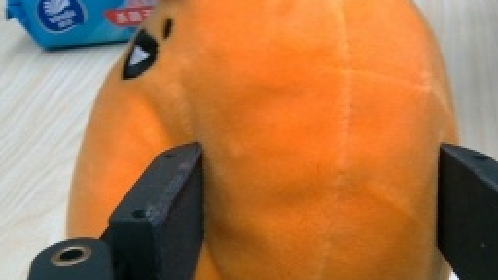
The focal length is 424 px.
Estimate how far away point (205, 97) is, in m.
0.088
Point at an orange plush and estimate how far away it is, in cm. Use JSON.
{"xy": [278, 154], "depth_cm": 7.8}
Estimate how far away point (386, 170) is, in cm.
8.0
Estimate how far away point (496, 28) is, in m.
0.293
